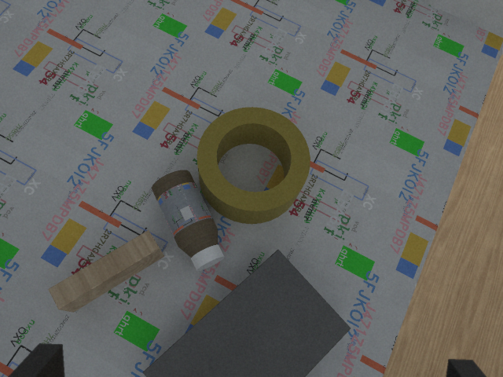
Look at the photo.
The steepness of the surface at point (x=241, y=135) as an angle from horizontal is 90°.
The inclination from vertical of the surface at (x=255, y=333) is 90°.
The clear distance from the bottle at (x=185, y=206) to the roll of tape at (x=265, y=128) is 0.5 cm.
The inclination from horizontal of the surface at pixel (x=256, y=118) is 0°.
